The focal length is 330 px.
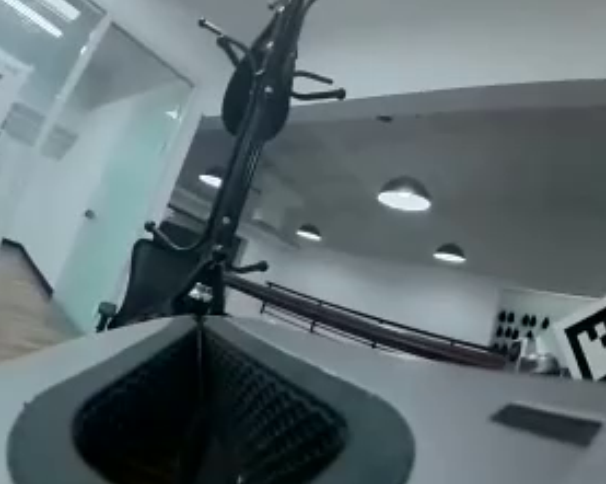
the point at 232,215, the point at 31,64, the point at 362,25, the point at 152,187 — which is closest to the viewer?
the point at 232,215

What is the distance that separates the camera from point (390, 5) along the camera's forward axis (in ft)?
5.968

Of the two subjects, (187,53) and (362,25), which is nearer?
(362,25)

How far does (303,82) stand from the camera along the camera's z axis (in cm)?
206.5

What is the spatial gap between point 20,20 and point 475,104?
2.675m

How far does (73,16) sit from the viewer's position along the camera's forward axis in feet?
4.701

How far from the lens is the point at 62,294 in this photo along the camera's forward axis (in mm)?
2402

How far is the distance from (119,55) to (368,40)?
1879mm

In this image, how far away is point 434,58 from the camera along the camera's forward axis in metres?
1.626

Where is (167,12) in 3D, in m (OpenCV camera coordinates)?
(-0.976, -1.772, 1.985)

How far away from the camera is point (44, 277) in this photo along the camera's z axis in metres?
2.739

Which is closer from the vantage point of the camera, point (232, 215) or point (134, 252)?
point (232, 215)

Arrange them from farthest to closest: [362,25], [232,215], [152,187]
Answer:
[152,187], [362,25], [232,215]

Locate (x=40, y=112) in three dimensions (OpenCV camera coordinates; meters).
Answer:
(-1.551, -0.720, 1.448)

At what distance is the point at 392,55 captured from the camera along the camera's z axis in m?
1.761

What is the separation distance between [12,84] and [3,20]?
0.437 m

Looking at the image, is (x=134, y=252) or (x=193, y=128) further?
(x=193, y=128)

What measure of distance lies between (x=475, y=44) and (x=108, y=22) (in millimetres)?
2276

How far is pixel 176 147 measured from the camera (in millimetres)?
2301

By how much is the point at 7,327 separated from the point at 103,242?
973 millimetres

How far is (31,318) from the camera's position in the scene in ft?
6.923

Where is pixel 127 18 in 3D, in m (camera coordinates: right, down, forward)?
(-1.176, -1.563, 1.736)

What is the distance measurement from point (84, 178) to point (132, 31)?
1.639 m
